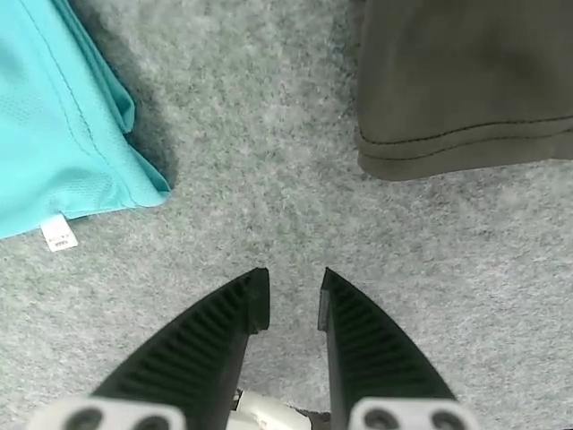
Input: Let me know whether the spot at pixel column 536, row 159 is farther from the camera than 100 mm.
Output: yes
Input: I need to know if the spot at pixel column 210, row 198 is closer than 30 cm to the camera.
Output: yes
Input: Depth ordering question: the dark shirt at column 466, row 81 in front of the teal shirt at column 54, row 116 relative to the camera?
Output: yes
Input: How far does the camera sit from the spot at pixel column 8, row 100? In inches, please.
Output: I'd estimate 5.7 in.
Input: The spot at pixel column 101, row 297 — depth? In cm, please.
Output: About 21.9 cm from the camera.
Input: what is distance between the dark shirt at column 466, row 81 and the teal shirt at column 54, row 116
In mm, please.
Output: Around 141 mm, point to point.
